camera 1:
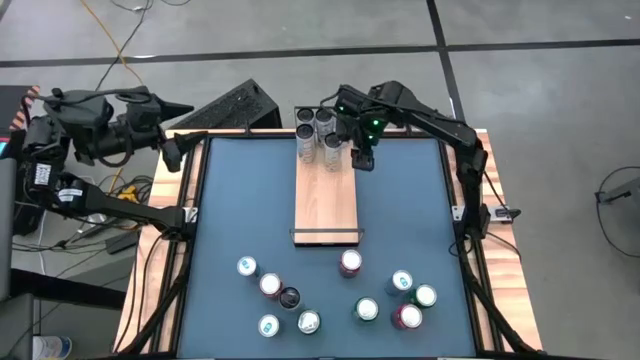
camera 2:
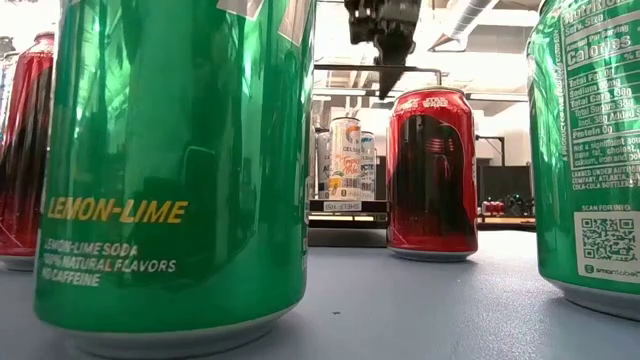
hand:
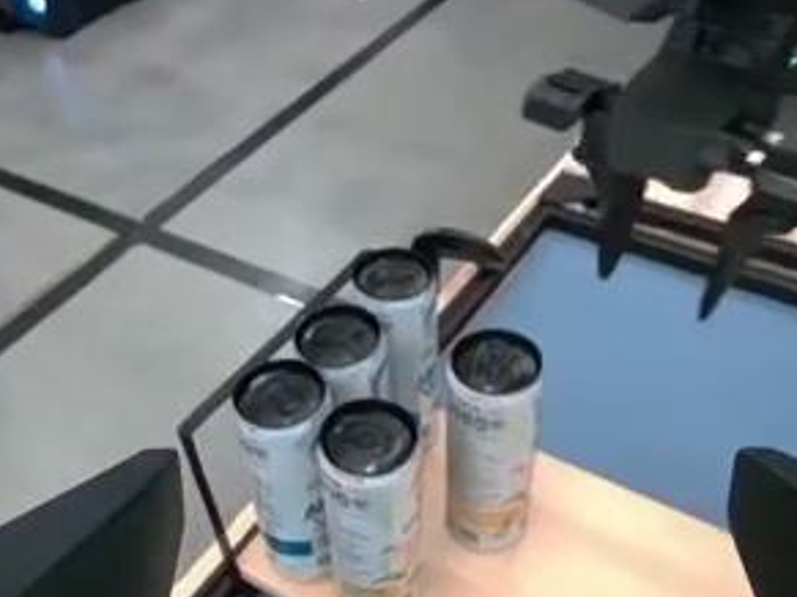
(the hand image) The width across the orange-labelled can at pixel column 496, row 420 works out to 6 cm.
